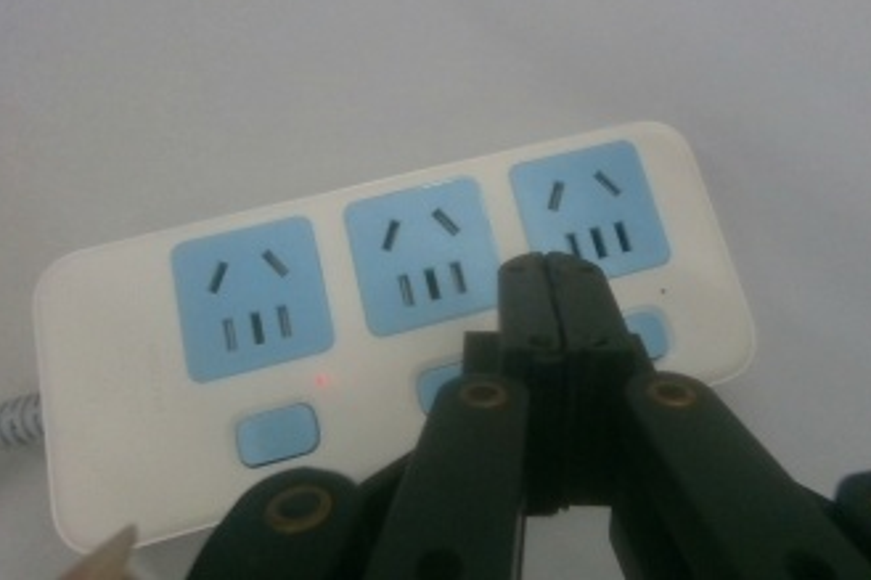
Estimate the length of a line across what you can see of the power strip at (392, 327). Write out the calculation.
True span ≈ 16.3 cm
Endpoints: (45, 414), (723, 245)
Span in pixels = √((723 - 45)² + (414 - 245)²) = 699 px
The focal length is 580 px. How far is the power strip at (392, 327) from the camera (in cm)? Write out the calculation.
Distance from the camera = focal length × true span / span in pixels = 580 × 16.3 / 699 = 13.5 cm
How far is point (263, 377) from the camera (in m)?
0.131
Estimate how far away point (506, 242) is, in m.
0.141
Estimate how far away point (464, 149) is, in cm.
17.7
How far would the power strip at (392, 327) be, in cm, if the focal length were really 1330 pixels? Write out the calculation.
Distance from the camera = focal length × true span / span in pixels = 1330 × 16.3 / 699 = 31.0 cm
